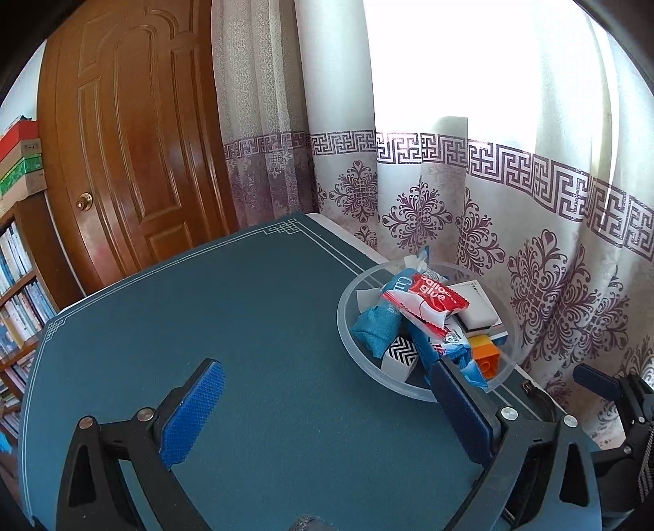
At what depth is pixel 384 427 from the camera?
20.6 centimetres

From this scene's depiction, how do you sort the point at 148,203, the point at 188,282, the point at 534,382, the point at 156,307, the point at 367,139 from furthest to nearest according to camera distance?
1. the point at 148,203
2. the point at 367,139
3. the point at 188,282
4. the point at 156,307
5. the point at 534,382

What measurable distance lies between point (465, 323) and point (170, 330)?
390mm

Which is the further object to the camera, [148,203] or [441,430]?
[148,203]

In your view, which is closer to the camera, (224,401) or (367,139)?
(224,401)

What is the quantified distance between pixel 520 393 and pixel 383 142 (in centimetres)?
37.1

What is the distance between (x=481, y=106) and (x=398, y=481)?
0.411 meters

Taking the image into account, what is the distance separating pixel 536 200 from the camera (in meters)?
0.180

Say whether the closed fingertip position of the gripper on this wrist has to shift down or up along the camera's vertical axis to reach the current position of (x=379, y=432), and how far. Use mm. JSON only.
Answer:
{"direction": "down", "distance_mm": 99}

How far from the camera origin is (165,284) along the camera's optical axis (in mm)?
414

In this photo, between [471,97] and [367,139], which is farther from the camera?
[367,139]

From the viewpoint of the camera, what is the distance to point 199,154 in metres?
0.787

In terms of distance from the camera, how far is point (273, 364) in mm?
273

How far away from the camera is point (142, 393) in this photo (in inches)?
9.12

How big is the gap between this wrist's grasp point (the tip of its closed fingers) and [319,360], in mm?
152

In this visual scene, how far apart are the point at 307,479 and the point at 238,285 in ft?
1.014

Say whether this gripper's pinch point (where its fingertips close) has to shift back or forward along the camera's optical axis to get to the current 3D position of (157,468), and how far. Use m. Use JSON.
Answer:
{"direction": "back", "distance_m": 0.089}

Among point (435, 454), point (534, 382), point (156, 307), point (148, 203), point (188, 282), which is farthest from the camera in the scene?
point (148, 203)

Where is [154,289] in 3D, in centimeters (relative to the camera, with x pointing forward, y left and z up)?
(40.3, 33.8, -0.5)

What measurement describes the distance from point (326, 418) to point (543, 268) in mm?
266

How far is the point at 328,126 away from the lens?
17.41 inches

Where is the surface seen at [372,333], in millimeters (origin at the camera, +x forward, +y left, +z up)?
(242, -43, -45)

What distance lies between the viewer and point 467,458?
16.5 centimetres

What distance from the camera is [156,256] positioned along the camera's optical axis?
2.845 ft

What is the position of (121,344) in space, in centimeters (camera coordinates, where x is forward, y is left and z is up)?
(29.4, 33.4, -9.2)

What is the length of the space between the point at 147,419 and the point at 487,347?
265 millimetres

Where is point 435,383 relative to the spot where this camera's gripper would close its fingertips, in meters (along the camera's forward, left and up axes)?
(-0.033, -0.047, -0.007)
